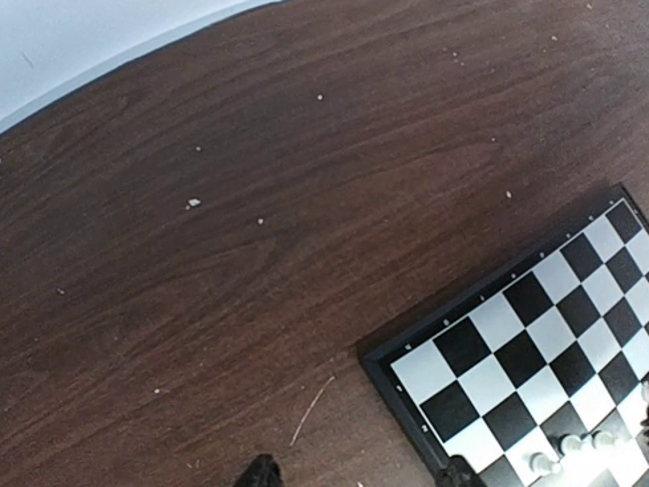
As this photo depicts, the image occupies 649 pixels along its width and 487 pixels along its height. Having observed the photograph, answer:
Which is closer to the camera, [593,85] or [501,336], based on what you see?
[501,336]

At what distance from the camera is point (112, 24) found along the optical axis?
36.0 centimetres

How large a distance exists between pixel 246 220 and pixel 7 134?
26.7 centimetres

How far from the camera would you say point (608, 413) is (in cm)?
27.0

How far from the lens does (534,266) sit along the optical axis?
30.7cm

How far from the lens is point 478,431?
267 millimetres

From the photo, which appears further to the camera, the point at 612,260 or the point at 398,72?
the point at 398,72

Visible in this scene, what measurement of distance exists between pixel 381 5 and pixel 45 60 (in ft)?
1.112

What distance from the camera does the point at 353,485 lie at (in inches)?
10.61

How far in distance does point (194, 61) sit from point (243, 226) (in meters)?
0.175

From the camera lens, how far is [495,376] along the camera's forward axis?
28.0cm

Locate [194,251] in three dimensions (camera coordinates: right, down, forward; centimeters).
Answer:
(-9.6, 0.6, 32.1)

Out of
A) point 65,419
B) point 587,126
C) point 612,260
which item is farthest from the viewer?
point 587,126

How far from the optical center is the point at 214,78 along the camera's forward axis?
37.5 cm

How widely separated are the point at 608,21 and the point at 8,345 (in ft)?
2.367

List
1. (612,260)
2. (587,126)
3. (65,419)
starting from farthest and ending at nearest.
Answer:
(587,126), (612,260), (65,419)

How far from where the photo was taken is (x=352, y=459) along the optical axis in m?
0.276

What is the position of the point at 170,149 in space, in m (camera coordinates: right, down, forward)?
(-0.127, -0.077, 0.349)

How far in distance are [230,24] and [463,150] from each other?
254 mm

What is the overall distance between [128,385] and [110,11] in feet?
1.070

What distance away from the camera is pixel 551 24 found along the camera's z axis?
1.391 feet

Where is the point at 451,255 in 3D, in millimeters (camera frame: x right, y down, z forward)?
(95, 9, 326)

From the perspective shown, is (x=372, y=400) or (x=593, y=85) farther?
(x=593, y=85)
